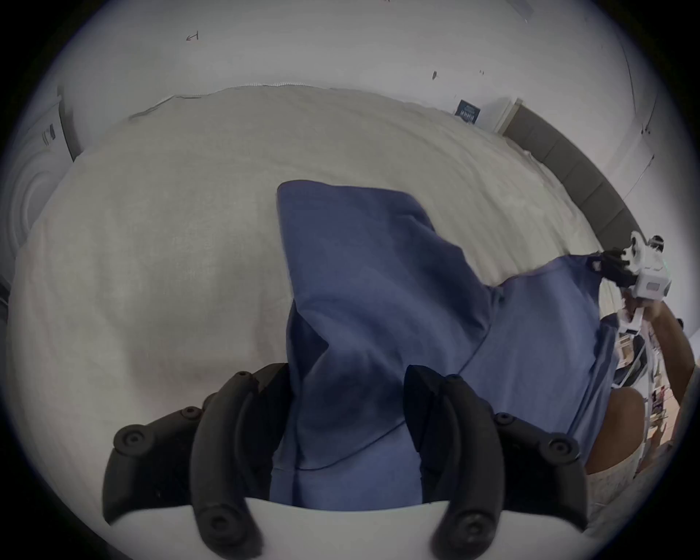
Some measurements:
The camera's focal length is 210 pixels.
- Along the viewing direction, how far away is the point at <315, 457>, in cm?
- Approximately 8.5 cm.
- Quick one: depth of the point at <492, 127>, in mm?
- Approximately 836 mm.
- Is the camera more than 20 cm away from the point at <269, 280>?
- No.
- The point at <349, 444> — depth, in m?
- Approximately 0.092 m.
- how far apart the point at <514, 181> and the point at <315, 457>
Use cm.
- Approximately 60.5 cm.
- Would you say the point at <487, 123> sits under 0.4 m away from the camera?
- No.
